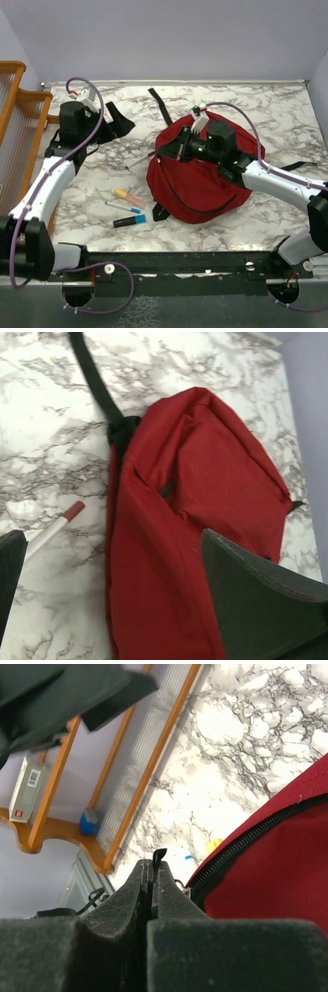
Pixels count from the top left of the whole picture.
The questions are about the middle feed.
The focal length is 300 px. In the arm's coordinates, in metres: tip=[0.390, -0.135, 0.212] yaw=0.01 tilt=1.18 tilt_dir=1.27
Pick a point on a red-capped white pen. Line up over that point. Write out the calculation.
Red-capped white pen: at (56, 526)
Where the gripper would land: (5, 549)
Offset right in the picture ~ 0.052 m
Offset up in the picture ~ 0.026 m
Picture right, in the arm's axes = (cos(yaw), sin(yaw)) = (cos(0.01), sin(0.01)) = (1.000, 0.010)
Picture up, in the arm's axes = (-sin(yaw), cos(yaw)) = (-0.010, 1.000)
Move = offset right * picture right + offset up * picture up = 0.052 * (1.000, 0.010) + 0.026 * (-0.010, 1.000) = (0.052, 0.027) m
New position = tip + move = (0.390, -0.135) + (0.052, 0.027) = (0.442, -0.108) m
Distance to move = sqrt(0.052**2 + 0.027**2) = 0.059 m
Lined up to begin with (within 0.02 m)? 0.059 >= 0.02, so no
